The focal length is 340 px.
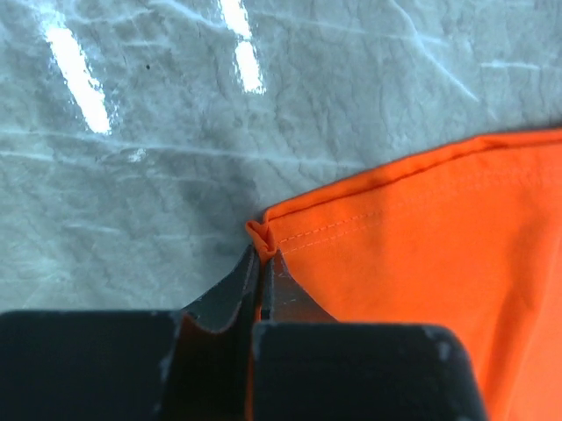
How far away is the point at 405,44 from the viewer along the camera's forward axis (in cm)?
13.2

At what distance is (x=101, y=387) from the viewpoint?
30 mm

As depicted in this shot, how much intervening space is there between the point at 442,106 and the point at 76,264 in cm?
16.6

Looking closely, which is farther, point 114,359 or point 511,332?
point 511,332

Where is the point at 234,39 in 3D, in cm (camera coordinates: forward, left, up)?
(11.9, 1.6, 6.0)

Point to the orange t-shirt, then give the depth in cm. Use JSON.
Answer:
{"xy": [421, 238], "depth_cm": 16.8}

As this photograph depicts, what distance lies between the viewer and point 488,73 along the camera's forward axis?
14.5 centimetres

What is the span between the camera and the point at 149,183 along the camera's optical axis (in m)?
0.132

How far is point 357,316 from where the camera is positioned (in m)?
0.179

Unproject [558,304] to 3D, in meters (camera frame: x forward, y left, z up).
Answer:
(0.212, -0.174, -0.057)

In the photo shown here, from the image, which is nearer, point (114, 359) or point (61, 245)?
point (114, 359)

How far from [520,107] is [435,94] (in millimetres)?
46

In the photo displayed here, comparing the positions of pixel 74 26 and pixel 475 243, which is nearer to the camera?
pixel 74 26

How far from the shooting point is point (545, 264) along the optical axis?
0.184 m

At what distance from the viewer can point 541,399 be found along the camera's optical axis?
9.84 inches

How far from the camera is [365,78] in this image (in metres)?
0.134

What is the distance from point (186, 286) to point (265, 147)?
7.1 cm

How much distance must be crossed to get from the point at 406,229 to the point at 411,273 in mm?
27
